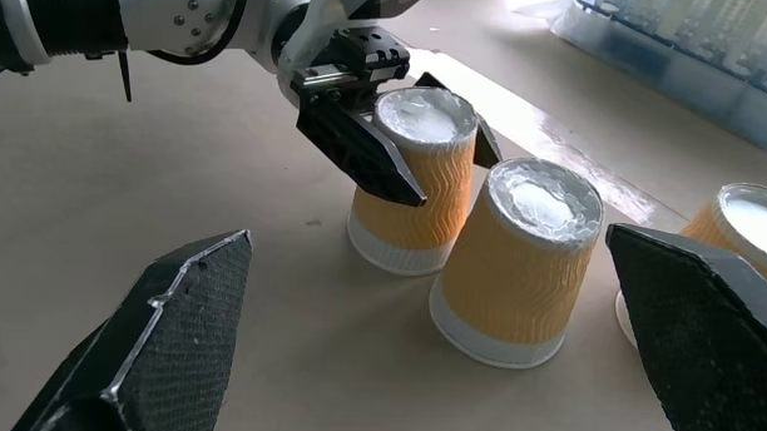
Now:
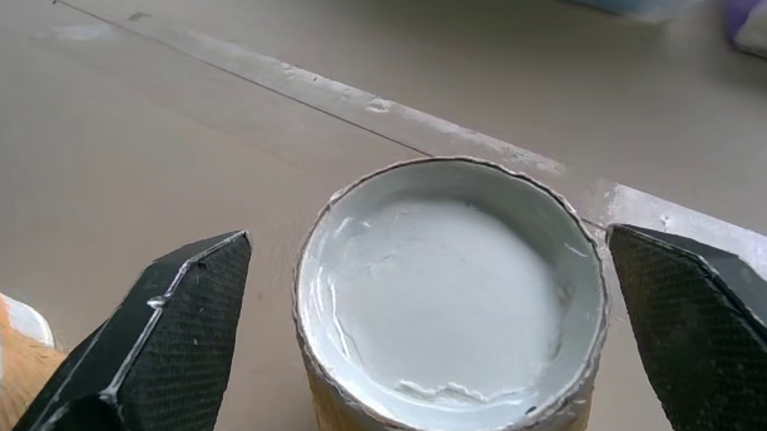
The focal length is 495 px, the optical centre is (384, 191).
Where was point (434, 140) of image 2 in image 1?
[655, 190]
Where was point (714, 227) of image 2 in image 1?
out of view
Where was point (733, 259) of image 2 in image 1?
on the gripper
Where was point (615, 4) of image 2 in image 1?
out of view
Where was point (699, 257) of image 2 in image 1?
on the gripper
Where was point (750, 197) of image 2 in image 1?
out of view
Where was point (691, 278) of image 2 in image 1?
on the gripper
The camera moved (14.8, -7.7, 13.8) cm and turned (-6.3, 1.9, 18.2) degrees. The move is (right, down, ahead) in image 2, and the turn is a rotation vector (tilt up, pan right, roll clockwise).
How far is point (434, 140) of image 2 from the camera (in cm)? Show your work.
Same point in image 1: (655, 190)
Lens distortion: small
Corrected for the turn = (655, 190) rotated by (6.3, -1.9, -18.2) degrees = (616, 55)
Disparity in x = 616 - 434 = 182 px
Pixels from centre = 616 - 384 = 232 px
Depth = (focal length * move right - pixels from centre * move ahead) / disparity = (495 * 14.8 - 232 * 13.8) / 182 = (7326 - 3201.6) / 182 = 4124.4 / 182 = 22.7 cm
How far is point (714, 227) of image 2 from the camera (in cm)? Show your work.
Same point in image 1: out of view, so can't triangulate
Estimated depth ≈ 17.5 cm
